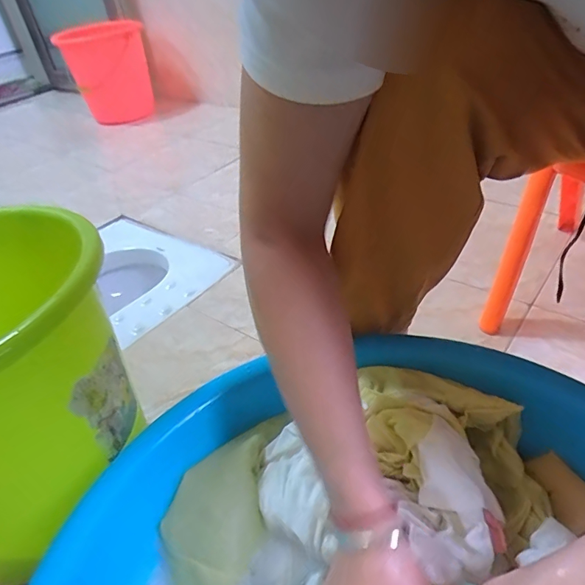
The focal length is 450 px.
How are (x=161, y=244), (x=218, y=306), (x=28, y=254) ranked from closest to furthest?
(x=28, y=254), (x=218, y=306), (x=161, y=244)

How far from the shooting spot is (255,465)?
41.8 centimetres

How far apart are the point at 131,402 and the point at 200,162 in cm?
111.7

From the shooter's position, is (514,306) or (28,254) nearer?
(28,254)

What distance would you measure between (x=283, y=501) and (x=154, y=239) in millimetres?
775

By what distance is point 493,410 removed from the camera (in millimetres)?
392

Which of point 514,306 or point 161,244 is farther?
point 161,244

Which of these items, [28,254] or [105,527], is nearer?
[105,527]

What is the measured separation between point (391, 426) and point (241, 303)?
0.472m

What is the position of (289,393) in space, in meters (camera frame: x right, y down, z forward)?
(-0.002, 0.069, 0.306)

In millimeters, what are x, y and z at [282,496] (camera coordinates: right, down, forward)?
(-8, 171, 373)

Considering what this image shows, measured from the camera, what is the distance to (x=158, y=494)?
1.292ft

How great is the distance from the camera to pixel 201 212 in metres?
1.198

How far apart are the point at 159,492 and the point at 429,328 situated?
0.455 metres

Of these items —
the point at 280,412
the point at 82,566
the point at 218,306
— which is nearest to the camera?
the point at 82,566

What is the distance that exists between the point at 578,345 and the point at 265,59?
598mm

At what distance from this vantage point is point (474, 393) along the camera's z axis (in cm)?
40.1

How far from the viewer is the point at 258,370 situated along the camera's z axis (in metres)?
0.442

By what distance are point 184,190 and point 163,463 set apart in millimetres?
966

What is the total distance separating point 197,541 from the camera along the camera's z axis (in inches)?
14.64

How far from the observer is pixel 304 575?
0.359 meters

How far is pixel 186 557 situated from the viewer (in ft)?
1.212

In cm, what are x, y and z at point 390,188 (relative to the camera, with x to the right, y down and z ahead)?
(6.6, -7.0, 29.9)
